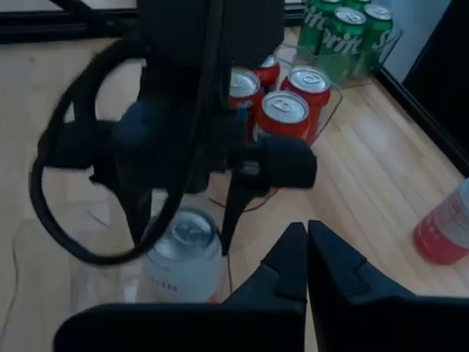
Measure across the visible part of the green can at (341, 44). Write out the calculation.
Actual size ≈ 6.9 cm
Endpoints: (323, 39), (360, 50)
Size in the image = √((360 − 323)² + (50 − 39)²) = 39 px
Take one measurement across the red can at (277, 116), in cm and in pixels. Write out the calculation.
Actual size ≈ 5.8 cm
Endpoints: (256, 116), (308, 116)
Size in the image = 308 − 256 = 52 px
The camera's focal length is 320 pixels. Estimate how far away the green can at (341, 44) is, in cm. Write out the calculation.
Distance from the camera = focal length × actual size ÷ size in the image = 320 × 6.9 ÷ 39 = 56.6 cm
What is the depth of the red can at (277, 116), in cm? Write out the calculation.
Distance from the camera = focal length × actual size ÷ size in the image = 320 × 5.8 ÷ 52 = 35.7 cm
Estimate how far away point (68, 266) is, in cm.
34.2
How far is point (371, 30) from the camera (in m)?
0.549
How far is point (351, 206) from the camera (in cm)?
44.7
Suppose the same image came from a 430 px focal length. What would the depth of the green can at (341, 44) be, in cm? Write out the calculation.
Distance from the camera = focal length × actual size ÷ size in the image = 430 × 6.9 ÷ 39 = 76.1 cm
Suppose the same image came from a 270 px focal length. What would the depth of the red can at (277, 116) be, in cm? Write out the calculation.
Distance from the camera = focal length × actual size ÷ size in the image = 270 × 5.8 ÷ 52 = 30.1 cm
